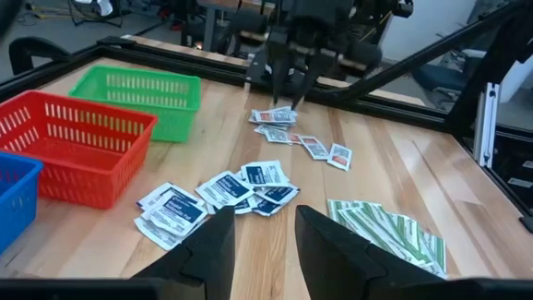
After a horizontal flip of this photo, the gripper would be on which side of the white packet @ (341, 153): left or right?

right

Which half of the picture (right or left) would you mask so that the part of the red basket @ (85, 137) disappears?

left

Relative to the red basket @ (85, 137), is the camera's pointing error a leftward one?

no

